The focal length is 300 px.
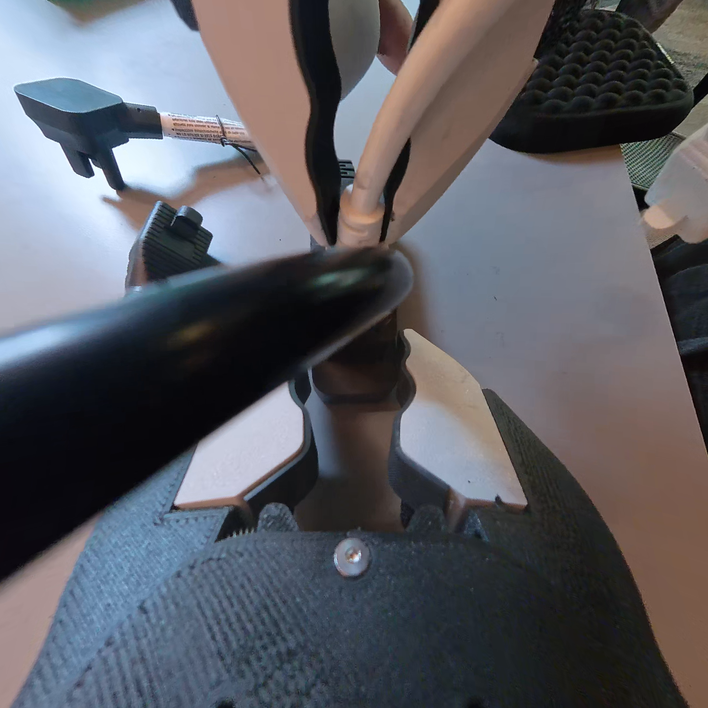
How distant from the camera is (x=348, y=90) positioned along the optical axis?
9.0cm

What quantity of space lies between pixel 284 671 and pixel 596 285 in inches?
9.01

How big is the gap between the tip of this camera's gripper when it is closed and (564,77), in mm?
248

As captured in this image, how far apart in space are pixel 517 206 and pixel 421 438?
19.3 centimetres

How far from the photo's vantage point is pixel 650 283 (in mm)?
186

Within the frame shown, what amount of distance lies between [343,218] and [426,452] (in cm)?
7.2

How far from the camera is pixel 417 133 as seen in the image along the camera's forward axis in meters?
0.070

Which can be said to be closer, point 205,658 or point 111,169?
point 205,658

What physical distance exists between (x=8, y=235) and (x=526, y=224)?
0.990 feet

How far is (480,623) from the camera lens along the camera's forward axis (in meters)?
0.043

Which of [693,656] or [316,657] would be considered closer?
[316,657]

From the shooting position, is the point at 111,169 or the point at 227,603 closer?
the point at 227,603

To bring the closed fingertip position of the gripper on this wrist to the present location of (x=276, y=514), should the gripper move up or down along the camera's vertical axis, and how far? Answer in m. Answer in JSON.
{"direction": "down", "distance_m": 0.041}

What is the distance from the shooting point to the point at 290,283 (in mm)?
43

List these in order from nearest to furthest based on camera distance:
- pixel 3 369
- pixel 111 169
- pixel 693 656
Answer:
pixel 3 369 < pixel 693 656 < pixel 111 169

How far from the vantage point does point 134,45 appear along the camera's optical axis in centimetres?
21.5

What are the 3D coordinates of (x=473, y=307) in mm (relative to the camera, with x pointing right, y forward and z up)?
(69, 171, 27)

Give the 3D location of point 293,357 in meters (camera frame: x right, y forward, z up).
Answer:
(-0.009, 0.043, 0.000)

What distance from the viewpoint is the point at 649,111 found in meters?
0.211

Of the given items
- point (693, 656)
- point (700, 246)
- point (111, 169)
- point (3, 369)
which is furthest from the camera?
point (700, 246)

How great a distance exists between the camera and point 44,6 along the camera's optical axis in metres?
0.220

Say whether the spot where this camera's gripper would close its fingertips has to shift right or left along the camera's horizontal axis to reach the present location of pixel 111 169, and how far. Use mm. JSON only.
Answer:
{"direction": "left", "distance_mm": 133}

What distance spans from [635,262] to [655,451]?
0.385 ft

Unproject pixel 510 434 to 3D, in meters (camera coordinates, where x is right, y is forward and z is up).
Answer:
(0.041, 0.078, -0.021)

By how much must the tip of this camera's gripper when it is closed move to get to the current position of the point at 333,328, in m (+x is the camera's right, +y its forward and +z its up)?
(-0.003, -0.098, -0.005)

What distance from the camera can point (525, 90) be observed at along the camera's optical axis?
0.673 ft

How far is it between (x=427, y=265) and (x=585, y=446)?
0.127 m
